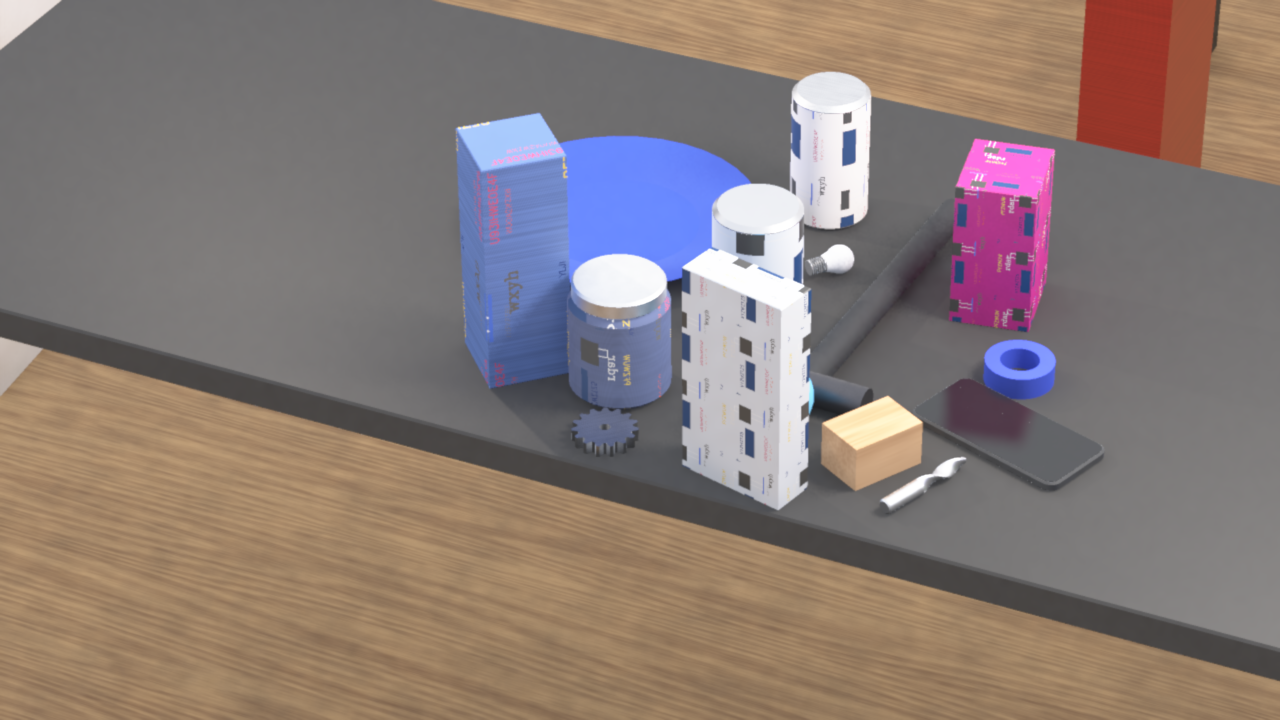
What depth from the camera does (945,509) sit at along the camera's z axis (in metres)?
2.692

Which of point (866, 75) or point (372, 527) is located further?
point (866, 75)

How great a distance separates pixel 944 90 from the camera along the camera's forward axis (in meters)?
4.573

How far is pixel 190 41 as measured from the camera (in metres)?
3.304

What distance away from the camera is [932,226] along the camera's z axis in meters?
2.977

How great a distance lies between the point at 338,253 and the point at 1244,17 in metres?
2.059

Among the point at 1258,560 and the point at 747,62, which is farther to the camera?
the point at 747,62

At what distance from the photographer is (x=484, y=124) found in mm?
2773

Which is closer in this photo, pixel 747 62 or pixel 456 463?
pixel 456 463

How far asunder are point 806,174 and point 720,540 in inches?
34.17

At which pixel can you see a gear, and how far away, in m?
[605, 432], 2.762 m

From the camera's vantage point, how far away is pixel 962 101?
14.926 ft

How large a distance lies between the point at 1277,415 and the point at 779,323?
1.472 ft

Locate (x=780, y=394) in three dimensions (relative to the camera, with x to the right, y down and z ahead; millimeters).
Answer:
(104, 26, 2632)

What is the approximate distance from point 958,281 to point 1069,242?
6.47 inches

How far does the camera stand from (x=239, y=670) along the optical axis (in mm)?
3613

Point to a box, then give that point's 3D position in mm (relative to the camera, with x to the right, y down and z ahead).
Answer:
(745,377), at (79, 13, 2648)

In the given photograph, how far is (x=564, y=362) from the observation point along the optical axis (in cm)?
284.0

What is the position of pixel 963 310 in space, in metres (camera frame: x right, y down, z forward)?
(0.264, -0.040, 2.895)
